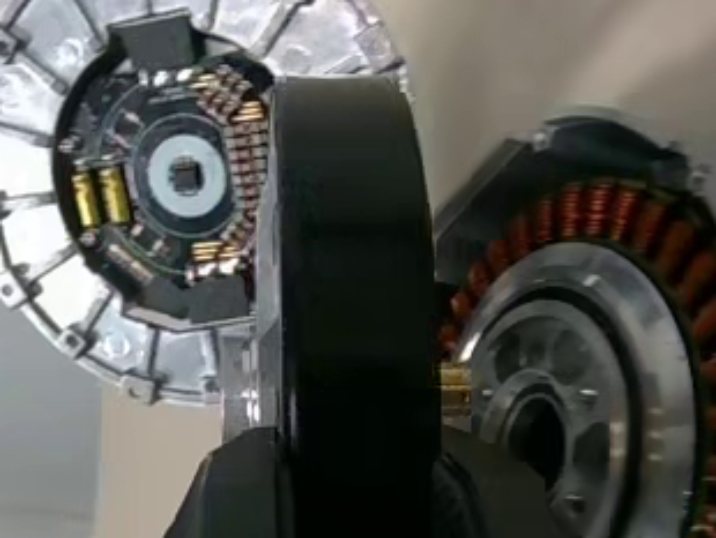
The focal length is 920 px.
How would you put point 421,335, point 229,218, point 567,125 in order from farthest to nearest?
point 229,218
point 567,125
point 421,335

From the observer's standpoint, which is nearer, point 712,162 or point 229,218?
point 712,162

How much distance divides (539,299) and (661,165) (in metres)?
0.026

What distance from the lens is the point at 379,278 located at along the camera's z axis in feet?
0.287

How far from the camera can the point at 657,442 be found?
0.357ft

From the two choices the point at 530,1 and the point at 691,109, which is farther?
the point at 530,1

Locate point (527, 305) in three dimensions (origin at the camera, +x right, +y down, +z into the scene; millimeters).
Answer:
(24, 6, 136)

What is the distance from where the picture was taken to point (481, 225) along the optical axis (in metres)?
0.153

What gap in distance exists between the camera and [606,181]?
128 mm

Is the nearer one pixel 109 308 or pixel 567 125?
pixel 567 125

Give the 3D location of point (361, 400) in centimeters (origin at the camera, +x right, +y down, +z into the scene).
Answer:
(0.0, 1.2, 8.3)

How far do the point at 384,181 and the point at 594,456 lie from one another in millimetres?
48

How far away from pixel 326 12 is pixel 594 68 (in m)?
0.050

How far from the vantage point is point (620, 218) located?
123 mm

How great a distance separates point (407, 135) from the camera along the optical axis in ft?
0.332

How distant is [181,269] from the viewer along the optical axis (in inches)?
6.94

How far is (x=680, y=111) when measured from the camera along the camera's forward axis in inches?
5.92

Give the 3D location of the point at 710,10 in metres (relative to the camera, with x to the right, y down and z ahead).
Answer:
(0.053, -0.039, 0.149)

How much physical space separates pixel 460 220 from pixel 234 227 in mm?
44

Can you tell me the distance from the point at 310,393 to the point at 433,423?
1.2 cm

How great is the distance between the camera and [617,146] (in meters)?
0.124

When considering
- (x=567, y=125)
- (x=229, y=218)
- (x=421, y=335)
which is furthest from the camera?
(x=229, y=218)
